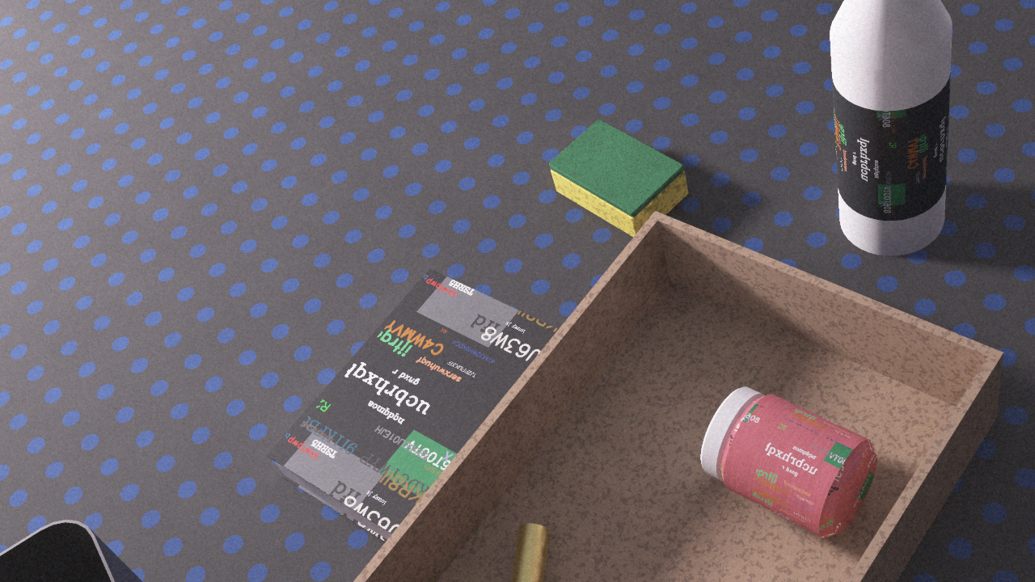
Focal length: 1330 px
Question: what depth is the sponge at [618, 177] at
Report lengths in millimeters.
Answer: 1036

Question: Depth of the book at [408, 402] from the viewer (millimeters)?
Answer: 951

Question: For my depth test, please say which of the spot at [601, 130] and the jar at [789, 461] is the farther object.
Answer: spot at [601, 130]

